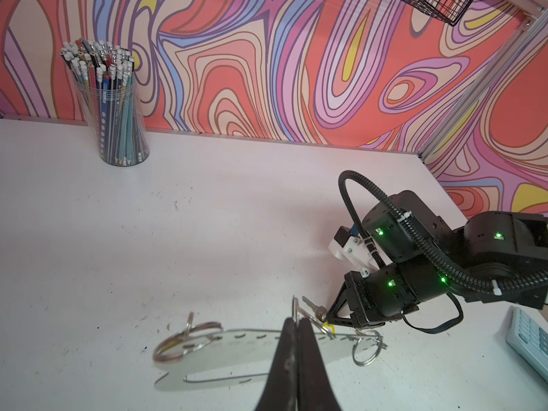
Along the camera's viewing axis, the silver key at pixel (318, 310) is 15.5 inches out.
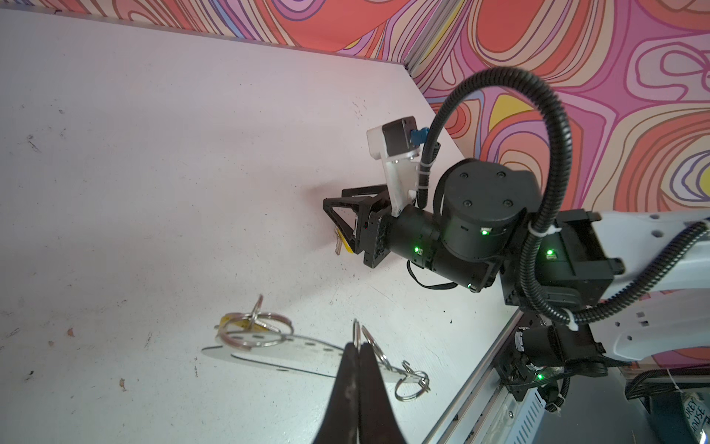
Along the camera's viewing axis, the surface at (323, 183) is 17.2 inches out.
